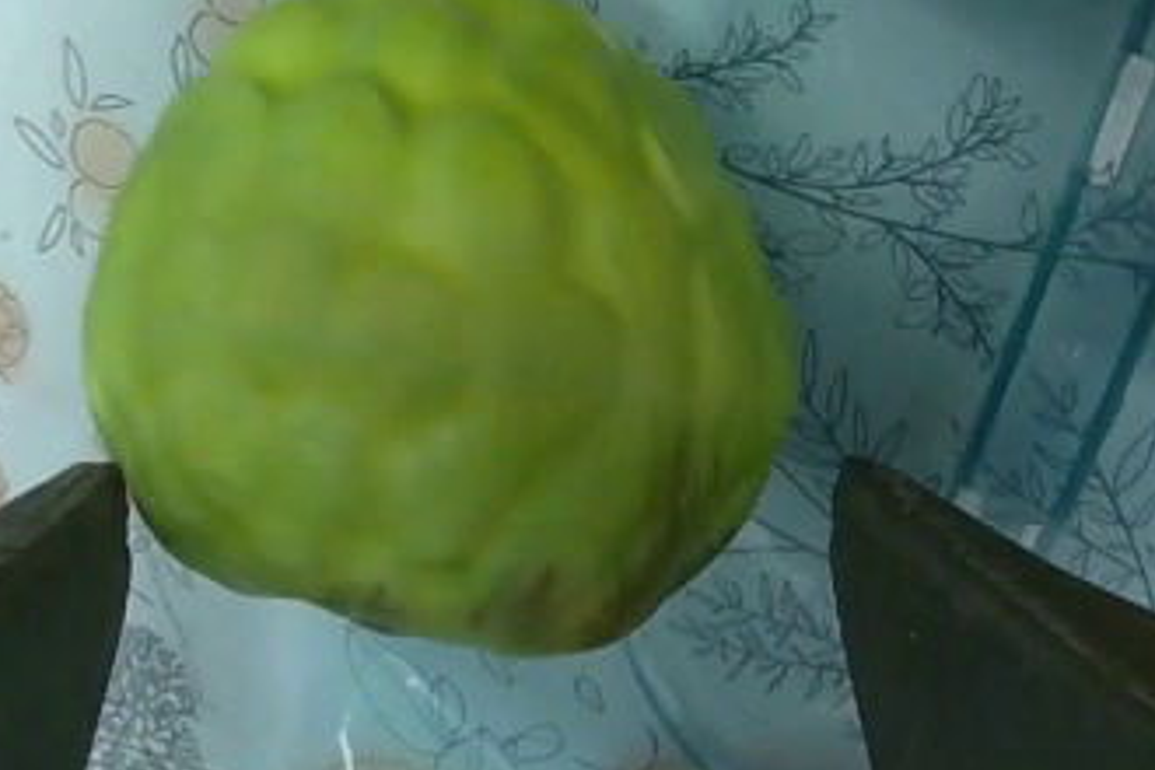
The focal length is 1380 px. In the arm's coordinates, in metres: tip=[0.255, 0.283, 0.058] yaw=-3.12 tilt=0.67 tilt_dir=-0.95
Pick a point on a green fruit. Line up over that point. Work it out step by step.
Green fruit: pixel (439, 337)
Where the gripper would land: (478, 493)
Offset right in the picture ≈ 0.001 m
Offset up in the picture ≈ 0.022 m
Picture right, in the arm's axes = (cos(yaw), sin(yaw)) = (cos(-3.12), sin(-3.12)) = (-1.000, -0.022)
Picture up, in the arm's axes = (-sin(yaw), cos(yaw)) = (0.022, -1.000)
Move = offset right * picture right + offset up * picture up = 0.001 * (-1.000, -0.022) + 0.022 * (0.022, -1.000) = (-0.001, -0.022) m
New position = tip + move = (0.255, 0.283) + (-0.001, -0.022) = (0.254, 0.261) m
Distance to move = sqrt((-0.001)^2 + (-0.022)^2) = 0.022 m
Lined up to begin with (within 0.02 m)? 0.022 >= 0.02, so no
